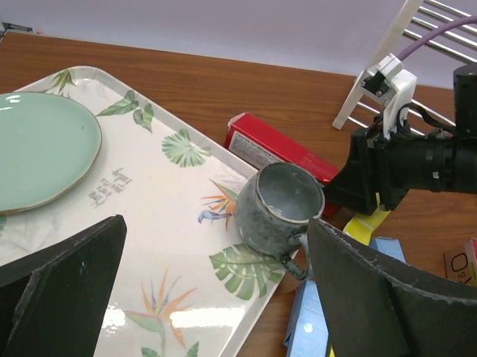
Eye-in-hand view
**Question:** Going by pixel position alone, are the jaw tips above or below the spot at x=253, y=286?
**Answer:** above

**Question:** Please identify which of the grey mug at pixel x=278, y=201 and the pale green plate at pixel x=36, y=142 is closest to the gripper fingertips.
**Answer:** the grey mug

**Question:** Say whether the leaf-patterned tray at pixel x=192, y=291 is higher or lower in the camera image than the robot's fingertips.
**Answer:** lower

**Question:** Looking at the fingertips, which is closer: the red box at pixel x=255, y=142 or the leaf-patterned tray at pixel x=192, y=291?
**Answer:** the leaf-patterned tray

